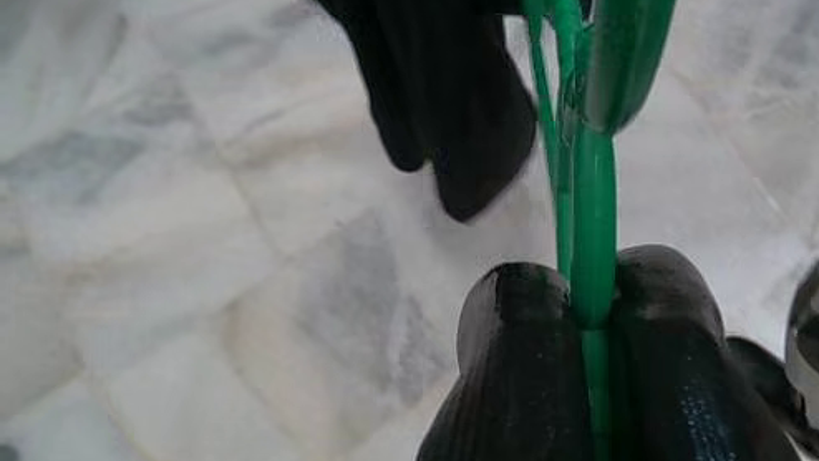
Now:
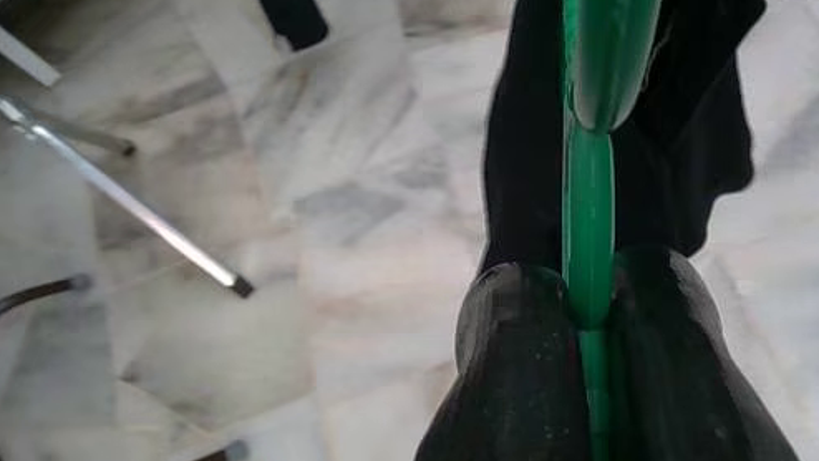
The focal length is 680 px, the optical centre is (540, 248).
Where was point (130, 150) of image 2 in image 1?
out of view
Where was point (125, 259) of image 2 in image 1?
out of view
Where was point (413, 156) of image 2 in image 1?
[140, 92]
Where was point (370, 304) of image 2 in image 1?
[129, 260]
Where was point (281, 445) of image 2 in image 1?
[59, 434]
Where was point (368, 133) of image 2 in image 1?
[77, 74]
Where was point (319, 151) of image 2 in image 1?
[17, 104]
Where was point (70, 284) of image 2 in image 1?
out of view
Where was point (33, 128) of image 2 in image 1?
out of view
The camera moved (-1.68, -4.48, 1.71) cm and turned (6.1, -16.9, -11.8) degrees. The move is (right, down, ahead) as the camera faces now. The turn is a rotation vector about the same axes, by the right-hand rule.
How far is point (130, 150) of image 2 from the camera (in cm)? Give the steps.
Same point in image 1: out of view, so can't triangulate
Depth ≈ 116.0 cm
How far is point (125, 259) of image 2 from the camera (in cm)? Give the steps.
Same point in image 1: out of view, so can't triangulate
Depth ≈ 105.5 cm
